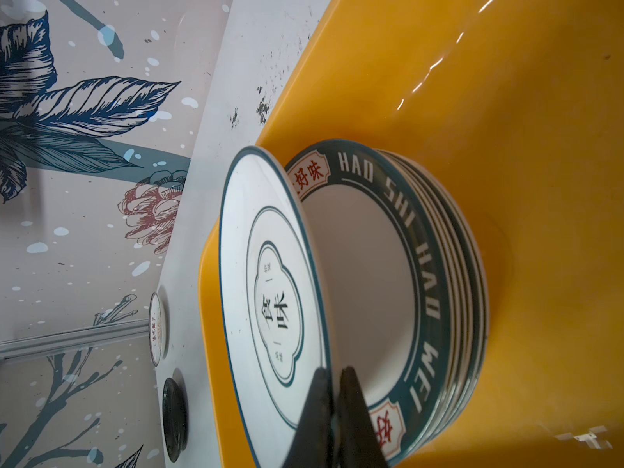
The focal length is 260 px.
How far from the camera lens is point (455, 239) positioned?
11.3cm

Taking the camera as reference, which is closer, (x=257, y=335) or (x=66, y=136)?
(x=257, y=335)

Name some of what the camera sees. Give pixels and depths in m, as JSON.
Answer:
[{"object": "flower plate", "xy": [269, 291], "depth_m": 0.167}]

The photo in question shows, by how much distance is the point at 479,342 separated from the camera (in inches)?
4.28

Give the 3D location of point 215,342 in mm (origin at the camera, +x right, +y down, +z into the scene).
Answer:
(-93, 100, 269)

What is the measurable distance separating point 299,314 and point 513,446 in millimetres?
123

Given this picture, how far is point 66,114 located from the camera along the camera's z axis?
0.472 meters

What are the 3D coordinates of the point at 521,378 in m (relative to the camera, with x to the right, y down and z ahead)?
(0.103, 0.066, 0.120)

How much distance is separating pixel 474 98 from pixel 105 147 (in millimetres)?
621

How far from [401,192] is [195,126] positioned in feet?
1.796

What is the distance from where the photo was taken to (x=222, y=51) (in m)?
0.449

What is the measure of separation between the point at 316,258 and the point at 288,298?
0.063 meters

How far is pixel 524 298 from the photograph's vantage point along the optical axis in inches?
4.72

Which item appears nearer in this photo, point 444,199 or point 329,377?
point 329,377

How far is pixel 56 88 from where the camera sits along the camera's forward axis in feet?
1.459

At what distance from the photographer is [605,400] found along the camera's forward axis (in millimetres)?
98

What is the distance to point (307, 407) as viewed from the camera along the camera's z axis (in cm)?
7.6

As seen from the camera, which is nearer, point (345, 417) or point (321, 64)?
point (345, 417)
